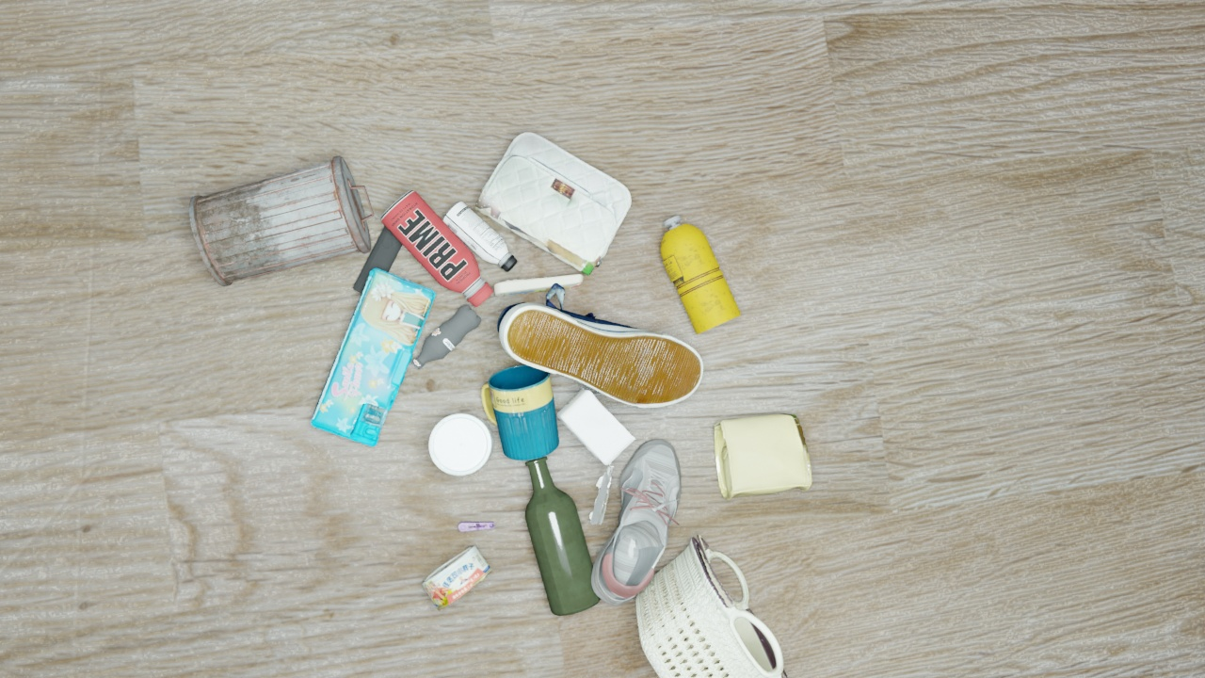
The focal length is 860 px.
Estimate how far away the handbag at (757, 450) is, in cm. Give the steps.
Edge pixels: (715, 460), (807, 450)
True span across the view ≈ 12.9 cm
Apparent span = √((807 − 715)² + (460 − 450)²) = 93 px
Distance from the camera = focal length × true span / apparent span = 860 × 12.9 / 93 = 119.3 cm
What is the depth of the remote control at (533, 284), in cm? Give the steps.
Edge pixels: (493, 288), (583, 280)
True span across the view ≈ 12.7 cm
Apparent span = √((583 − 493)² + (288 − 280)²) = 90 px
Distance from the camera = focal length × true span / apparent span = 860 × 12.7 / 90 = 121.4 cm
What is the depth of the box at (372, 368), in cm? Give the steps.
Edge pixels: (405, 279), (342, 437)
True span across the view ≈ 22.9 cm
Apparent span = √((405 − 342)² + (437 − 279)²) = 170 px
Distance from the camera = focal length × true span / apparent span = 860 × 22.9 / 170 = 115.8 cm
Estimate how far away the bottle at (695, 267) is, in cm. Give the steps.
Edge pixels: (669, 218), (719, 325)
True span across the view ≈ 16.7 cm
Apparent span = √((719 − 669)² + (325 − 218)²) = 118 px
Distance from the camera = focal length × true span / apparent span = 860 × 16.7 / 118 = 121.7 cm
